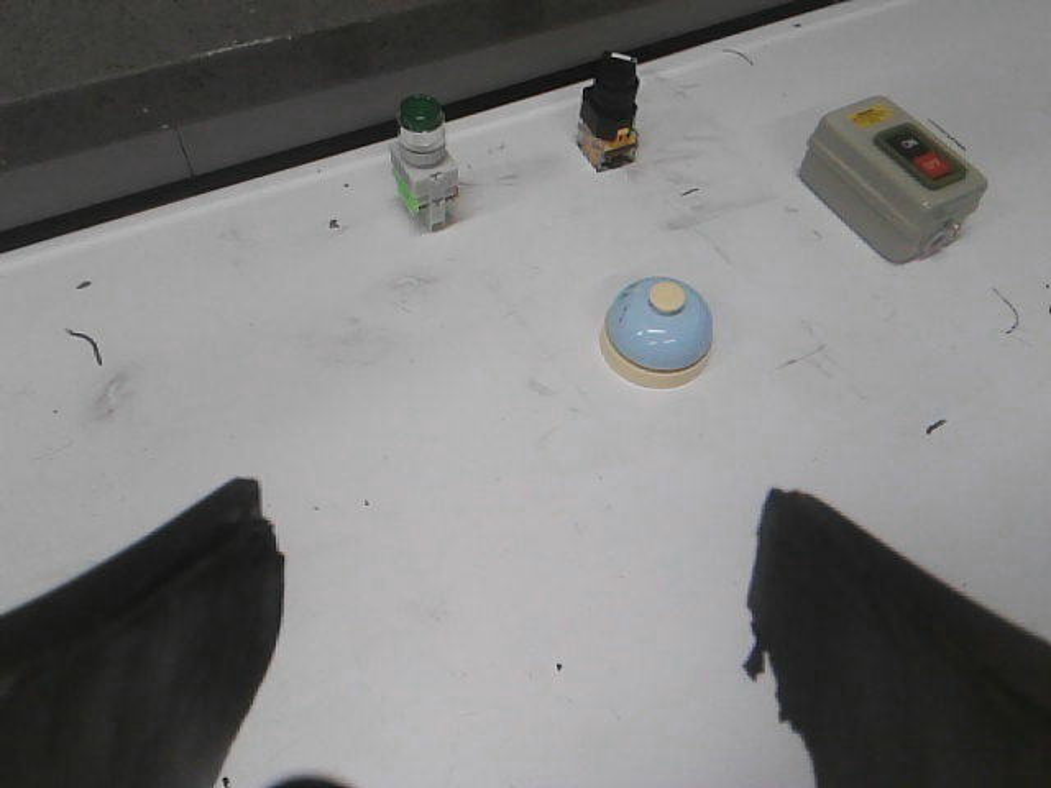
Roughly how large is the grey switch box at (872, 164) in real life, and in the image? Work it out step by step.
Real size ≈ 10.9 cm
Edge pixels: (819, 121), (956, 234)
Size in the image = √((956 - 819)² + (234 - 121)²) = 178 px
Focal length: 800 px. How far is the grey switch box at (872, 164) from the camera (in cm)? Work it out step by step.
Depth = focal length · real size / size in the image = 800 · 10.9 / 178 = 49.0 cm
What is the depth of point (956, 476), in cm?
42.3
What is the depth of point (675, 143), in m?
0.56
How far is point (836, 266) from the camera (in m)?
0.51
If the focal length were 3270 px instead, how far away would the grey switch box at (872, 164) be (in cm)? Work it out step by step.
Depth = focal length · real size / size in the image = 3270 · 10.9 / 178 = 200.2 cm
